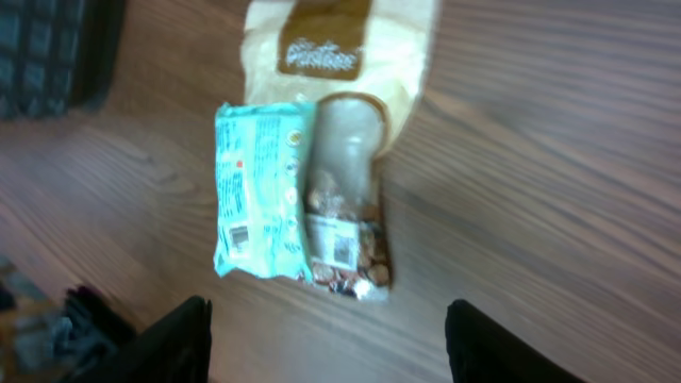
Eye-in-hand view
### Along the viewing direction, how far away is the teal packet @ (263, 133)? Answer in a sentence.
The camera is separated from the teal packet @ (263, 133) by 24 cm.

